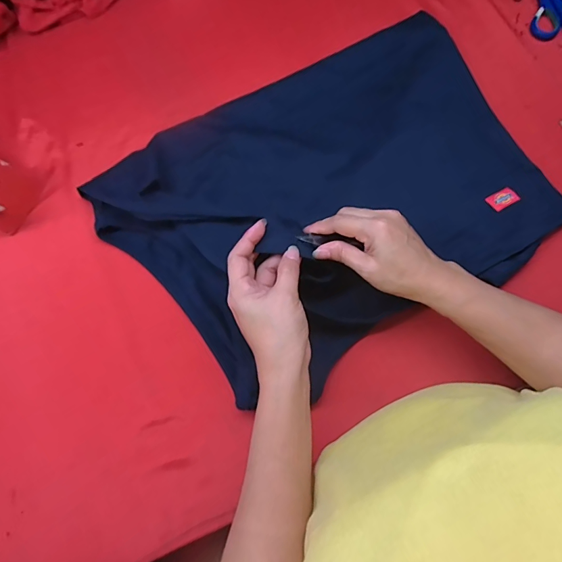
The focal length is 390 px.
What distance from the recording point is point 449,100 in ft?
1.497

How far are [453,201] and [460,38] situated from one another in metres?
0.262

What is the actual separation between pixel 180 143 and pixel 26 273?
0.783 ft

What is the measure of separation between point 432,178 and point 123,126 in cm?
40.3

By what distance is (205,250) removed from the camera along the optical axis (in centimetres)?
44.3

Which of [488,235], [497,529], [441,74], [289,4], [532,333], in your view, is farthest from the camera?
[289,4]

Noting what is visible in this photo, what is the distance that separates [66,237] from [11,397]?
18.4 cm

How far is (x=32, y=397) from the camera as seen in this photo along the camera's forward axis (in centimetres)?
45.2

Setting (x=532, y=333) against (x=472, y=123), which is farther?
(x=472, y=123)

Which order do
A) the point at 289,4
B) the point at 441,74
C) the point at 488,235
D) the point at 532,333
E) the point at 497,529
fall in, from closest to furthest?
the point at 497,529, the point at 532,333, the point at 488,235, the point at 441,74, the point at 289,4

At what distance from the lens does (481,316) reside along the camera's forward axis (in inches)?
13.05

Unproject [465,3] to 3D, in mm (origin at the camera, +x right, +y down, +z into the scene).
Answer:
(266, -400, 509)

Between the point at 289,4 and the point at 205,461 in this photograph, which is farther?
the point at 289,4

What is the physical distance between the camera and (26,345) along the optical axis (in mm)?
467

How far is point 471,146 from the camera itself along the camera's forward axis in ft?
1.470

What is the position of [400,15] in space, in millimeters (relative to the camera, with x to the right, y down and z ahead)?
(164, -365, 496)

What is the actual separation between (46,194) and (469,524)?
0.539m

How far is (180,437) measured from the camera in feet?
1.397

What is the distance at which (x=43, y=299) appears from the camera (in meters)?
0.479

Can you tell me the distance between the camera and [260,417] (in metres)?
0.326

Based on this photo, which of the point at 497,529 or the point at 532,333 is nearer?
the point at 497,529

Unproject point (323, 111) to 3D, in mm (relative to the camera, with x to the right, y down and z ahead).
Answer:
(55, -218, 479)

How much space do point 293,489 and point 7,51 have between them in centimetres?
67.5
